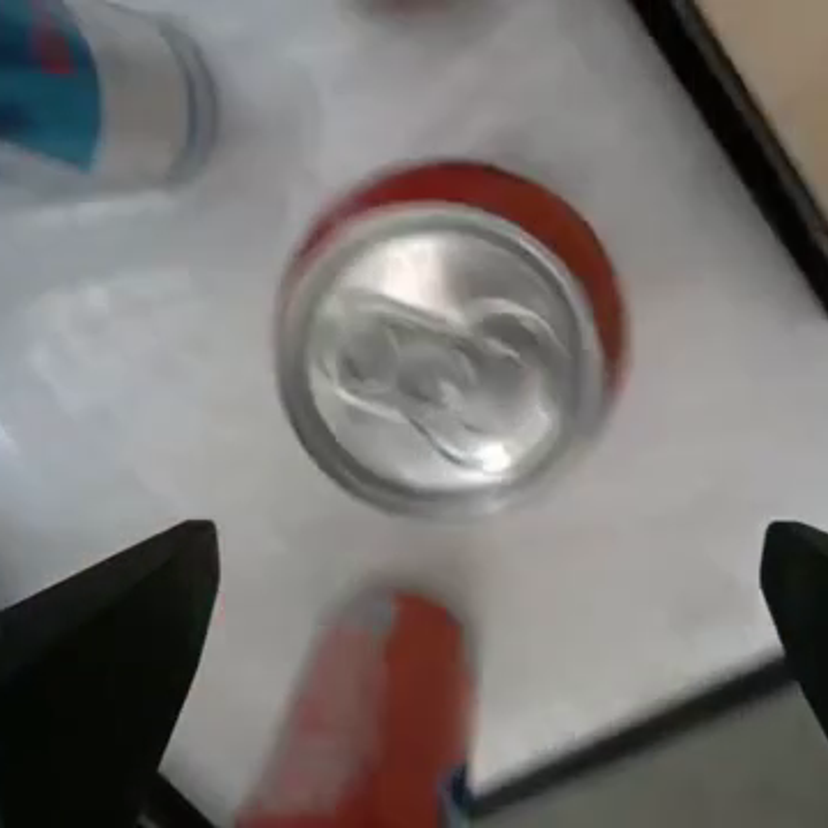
Along the line the hand is pointing, how far ahead of the fingertips does the upright red can near (451, 366) lie? In millimetres, please. Use a full sentence. -> For the fingertips to be even with the upright red can near (451, 366), the arm must advance 21 millimetres.
how far is the upright red can near (451, 366) off the gripper centerline, left or right? In millimetres, please. Use a full sentence. -> For the fingers to line up with the upright red can near (451, 366), the hand should shift 4 millimetres to the left.
Homework: in the wrist camera image, how far above or below the gripper axis is the upright red can near (451, 366)? In millimetres, please. Use a full sentence. -> The up/down offset of the upright red can near (451, 366) from the tool axis, in the gripper frame, is 22 millimetres up.
